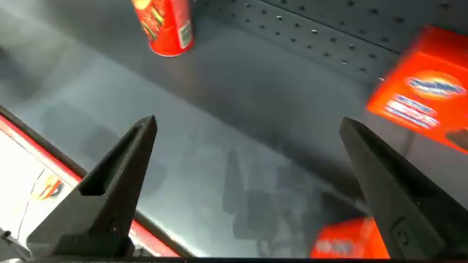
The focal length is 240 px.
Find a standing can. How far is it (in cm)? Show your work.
Location: (164, 26)
Endpoints: (142, 28), (193, 28)
Apparent span = 193 - 142 = 51 px
Actual span ≈ 6.7 cm
Depth = focal length × actual span / apparent span = 240 × 6.7 / 51 = 31.5 cm
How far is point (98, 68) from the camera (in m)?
0.344
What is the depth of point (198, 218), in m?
0.259
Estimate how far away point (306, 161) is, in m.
0.287
